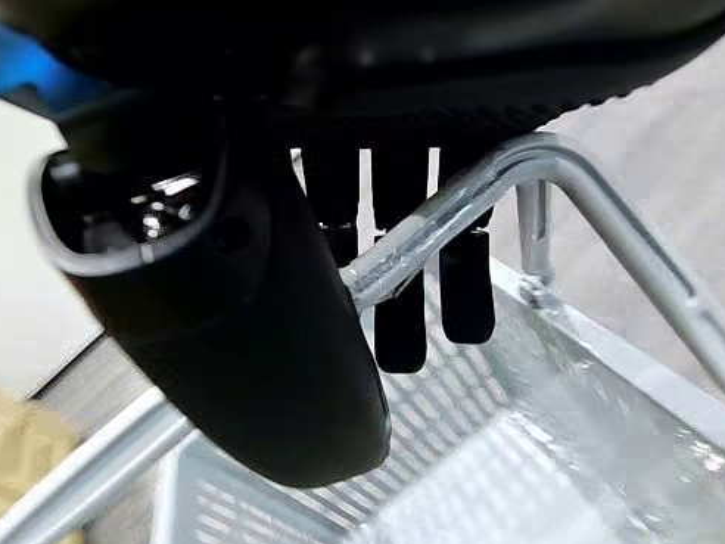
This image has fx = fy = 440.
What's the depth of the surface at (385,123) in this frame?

6.6 cm

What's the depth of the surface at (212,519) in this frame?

26.7 cm

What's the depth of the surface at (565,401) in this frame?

24.3 cm

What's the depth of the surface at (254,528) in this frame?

28.6 cm

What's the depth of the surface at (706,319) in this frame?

10.7 cm

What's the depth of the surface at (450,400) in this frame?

33.8 cm

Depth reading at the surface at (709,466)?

14.8 cm

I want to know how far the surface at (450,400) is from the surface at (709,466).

20.0 cm

